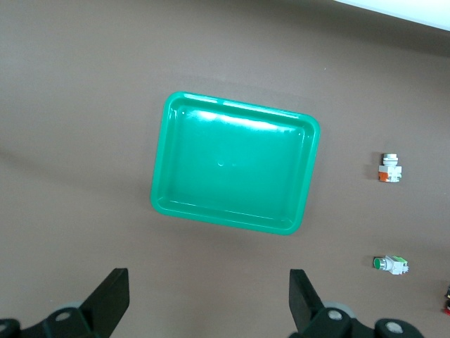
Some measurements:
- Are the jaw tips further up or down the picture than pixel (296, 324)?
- up
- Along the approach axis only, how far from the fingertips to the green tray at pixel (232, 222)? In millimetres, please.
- 424 millimetres
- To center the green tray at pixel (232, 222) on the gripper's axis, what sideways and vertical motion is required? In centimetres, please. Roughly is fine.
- right 2 centimetres, then down 8 centimetres
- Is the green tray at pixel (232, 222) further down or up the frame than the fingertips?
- up
